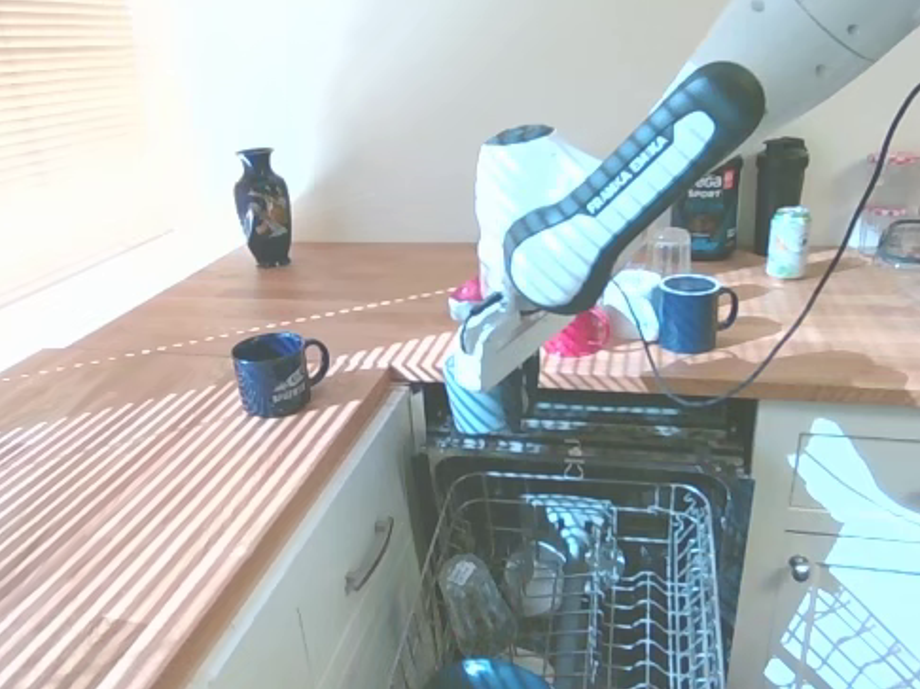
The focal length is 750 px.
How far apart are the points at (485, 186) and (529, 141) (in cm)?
6.0
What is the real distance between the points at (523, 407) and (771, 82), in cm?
46.2
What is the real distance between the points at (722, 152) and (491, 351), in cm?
31.3
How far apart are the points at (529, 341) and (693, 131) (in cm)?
33.6
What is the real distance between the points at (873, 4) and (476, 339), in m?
0.427
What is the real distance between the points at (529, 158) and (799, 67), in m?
0.246
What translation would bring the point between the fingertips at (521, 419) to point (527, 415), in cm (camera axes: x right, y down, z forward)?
0.6, -0.5, -0.7
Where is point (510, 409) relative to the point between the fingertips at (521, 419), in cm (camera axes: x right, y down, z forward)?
-1.5, -1.3, -1.5
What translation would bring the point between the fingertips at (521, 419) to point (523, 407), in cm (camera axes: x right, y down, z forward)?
-0.1, -1.6, -2.7
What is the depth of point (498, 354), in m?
0.793
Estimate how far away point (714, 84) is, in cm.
53.2
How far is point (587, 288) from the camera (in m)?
0.632
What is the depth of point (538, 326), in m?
0.842
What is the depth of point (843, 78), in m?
0.539
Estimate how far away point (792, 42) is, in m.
0.520
